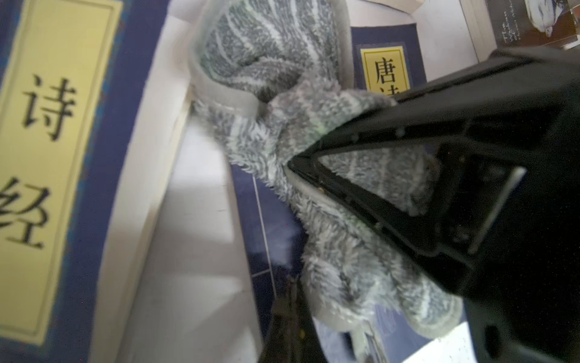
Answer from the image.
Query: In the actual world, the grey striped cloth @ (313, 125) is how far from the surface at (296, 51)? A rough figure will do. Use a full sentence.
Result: The surface at (296, 51) lies at a distance from the grey striped cloth @ (313, 125) of about 4 centimetres.
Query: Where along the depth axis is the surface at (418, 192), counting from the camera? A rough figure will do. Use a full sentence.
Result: The camera is separated from the surface at (418, 192) by 7 centimetres.
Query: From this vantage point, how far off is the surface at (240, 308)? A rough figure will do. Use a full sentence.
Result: The surface at (240, 308) lies at roughly 10 centimetres from the camera.
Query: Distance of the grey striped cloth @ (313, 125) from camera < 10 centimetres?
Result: yes
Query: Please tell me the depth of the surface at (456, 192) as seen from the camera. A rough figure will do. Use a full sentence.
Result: The estimated depth of the surface at (456, 192) from the camera is 6 centimetres.
